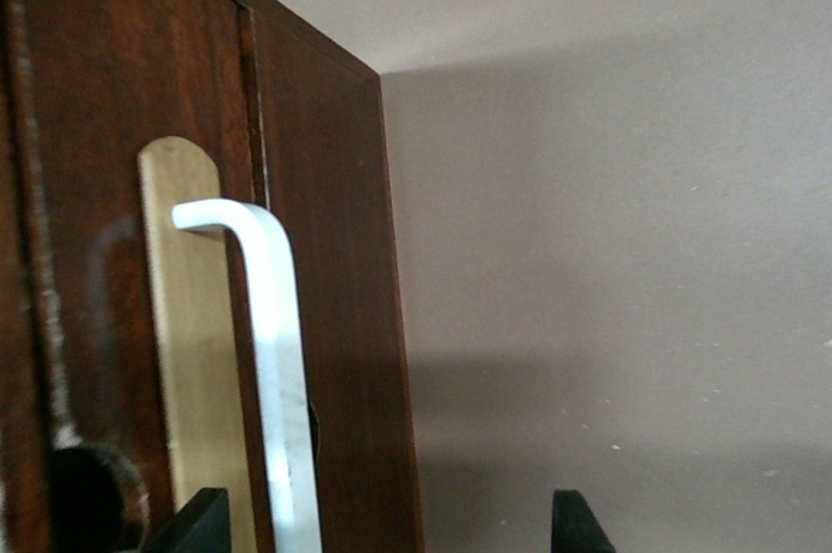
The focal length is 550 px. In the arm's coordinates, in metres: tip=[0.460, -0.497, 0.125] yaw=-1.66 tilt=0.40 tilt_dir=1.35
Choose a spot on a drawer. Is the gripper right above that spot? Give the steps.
Drawer: pixel (193, 389)
Spot straight below the gripper: (502, 420)
Error right in the image ≈ -0.046 m
Error up in the image ≈ 0.041 m
Image right, in the arm's axes = (cos(yaw), sin(yaw)) = (cos(-1.66), sin(-1.66)) = (-0.089, -0.996)
Image up, in the arm's axes = (-sin(yaw), cos(yaw)) = (0.996, -0.089)
Move = error right × image right + error up × image up = -0.046 × (-0.089, -0.996) + 0.041 × (0.996, -0.089) = (0.045, 0.042) m
Goal = tip + move = (0.460, -0.497) + (0.045, 0.042) = (0.505, -0.455) m
Length of the move = √(0.045² + 0.042²) = 0.062 m
Lined up (within 0.02 m)? 0.062 ≥ 0.02, so no
